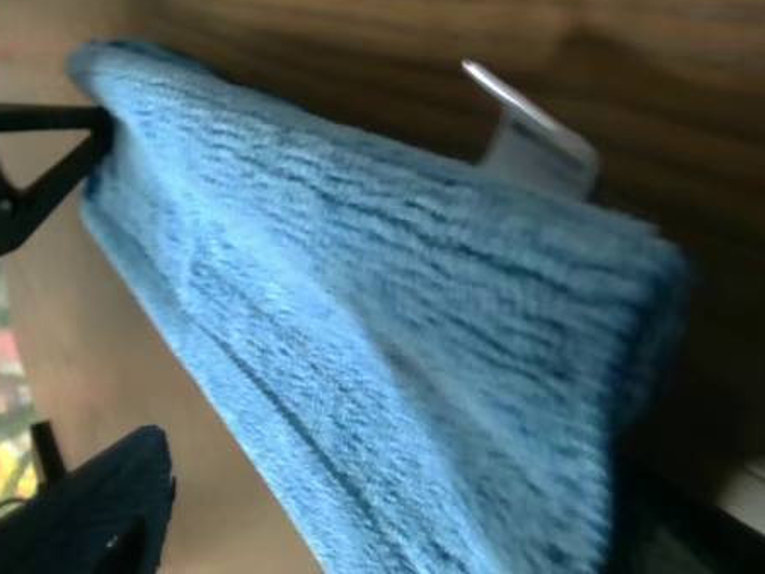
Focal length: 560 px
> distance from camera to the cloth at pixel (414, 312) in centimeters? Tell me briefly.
Approximately 8.6 cm.
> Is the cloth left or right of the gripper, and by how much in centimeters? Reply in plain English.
0.9 cm to the right to line up with the cloth.
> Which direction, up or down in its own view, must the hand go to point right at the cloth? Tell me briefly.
Up, in the camera frame.
